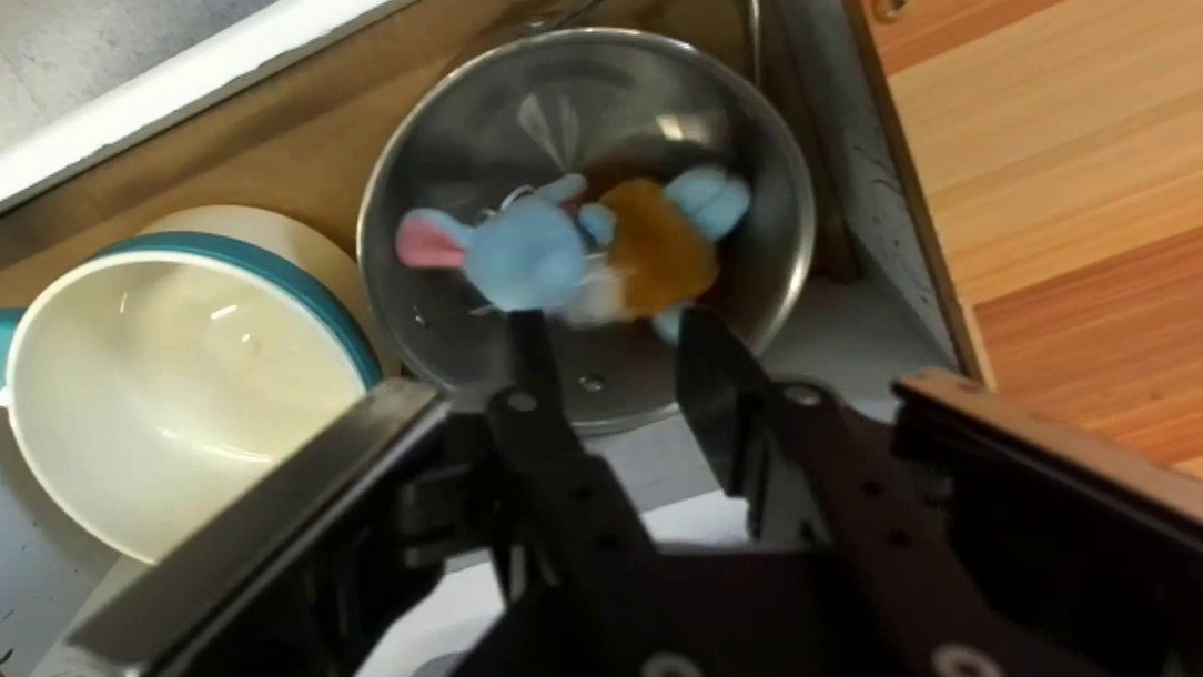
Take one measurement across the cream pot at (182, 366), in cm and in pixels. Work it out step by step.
True size ≈ 12.7 cm
Edges: (28, 466), (324, 237)
Apparent size = √((324 − 28)² + (466 − 237)²) = 374 px
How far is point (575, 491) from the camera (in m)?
0.096
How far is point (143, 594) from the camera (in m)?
0.085
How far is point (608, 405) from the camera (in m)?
0.264
